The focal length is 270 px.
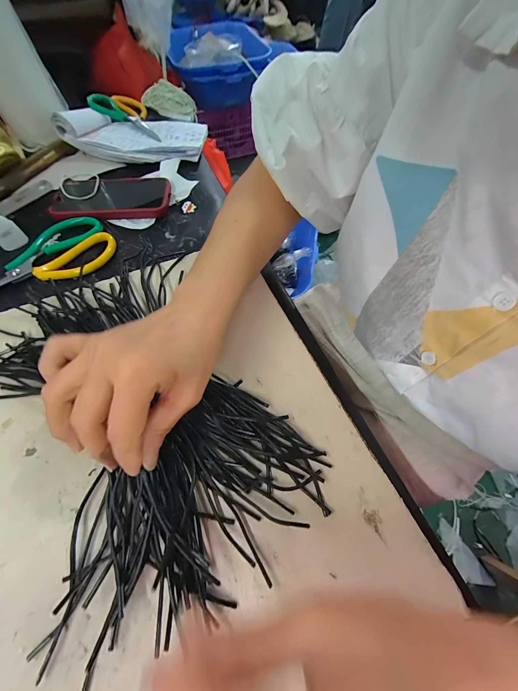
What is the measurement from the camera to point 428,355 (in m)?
0.237

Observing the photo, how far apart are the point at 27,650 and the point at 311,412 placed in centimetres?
24.4

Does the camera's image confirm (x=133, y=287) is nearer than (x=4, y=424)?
No

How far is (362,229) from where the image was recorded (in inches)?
9.24

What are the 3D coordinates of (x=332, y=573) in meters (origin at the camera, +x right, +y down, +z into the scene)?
(0.051, 0.160, 0.188)

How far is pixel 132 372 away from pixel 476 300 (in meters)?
0.241

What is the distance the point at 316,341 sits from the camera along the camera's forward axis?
38.3 centimetres

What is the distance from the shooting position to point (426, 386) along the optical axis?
0.821 ft

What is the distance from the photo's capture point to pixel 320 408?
244 millimetres

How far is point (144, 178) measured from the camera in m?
0.434

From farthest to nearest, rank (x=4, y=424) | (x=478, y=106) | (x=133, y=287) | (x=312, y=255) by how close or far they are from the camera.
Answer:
(x=312, y=255) → (x=133, y=287) → (x=4, y=424) → (x=478, y=106)

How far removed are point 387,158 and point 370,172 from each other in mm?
17

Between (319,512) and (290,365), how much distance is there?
0.123 m

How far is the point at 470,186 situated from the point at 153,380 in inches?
9.26

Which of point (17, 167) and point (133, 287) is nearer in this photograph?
point (133, 287)

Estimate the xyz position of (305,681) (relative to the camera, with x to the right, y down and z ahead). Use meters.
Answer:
(0.016, 0.112, 0.089)

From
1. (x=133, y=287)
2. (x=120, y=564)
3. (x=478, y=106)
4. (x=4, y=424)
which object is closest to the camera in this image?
(x=478, y=106)

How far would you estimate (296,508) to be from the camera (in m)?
0.204

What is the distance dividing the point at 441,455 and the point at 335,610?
0.283 metres

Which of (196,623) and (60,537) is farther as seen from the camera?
(60,537)

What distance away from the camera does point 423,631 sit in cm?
11.0

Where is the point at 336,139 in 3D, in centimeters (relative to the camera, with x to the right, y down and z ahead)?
(6.2, -16.7, 21.7)

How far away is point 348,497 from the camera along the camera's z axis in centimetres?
20.9
